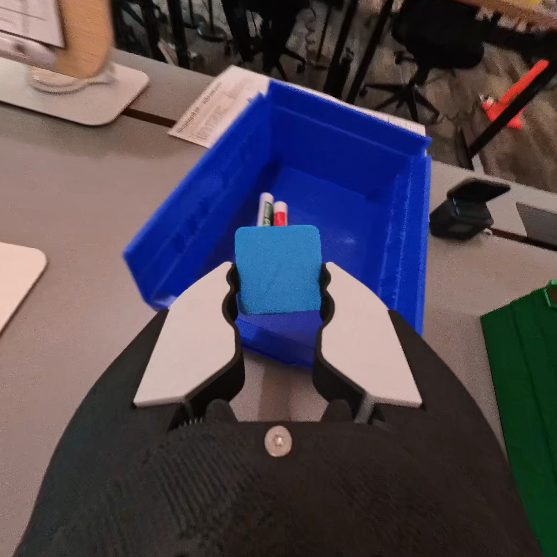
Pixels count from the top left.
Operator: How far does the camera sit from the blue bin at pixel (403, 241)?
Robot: approximately 23.4 cm
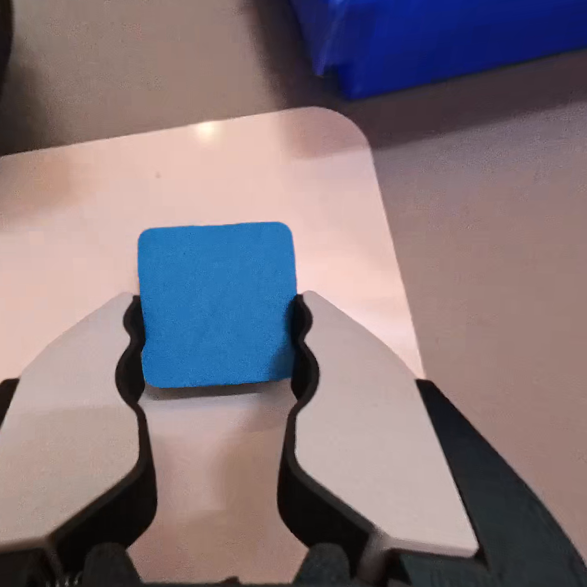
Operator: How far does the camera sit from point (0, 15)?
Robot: approximately 12.0 cm
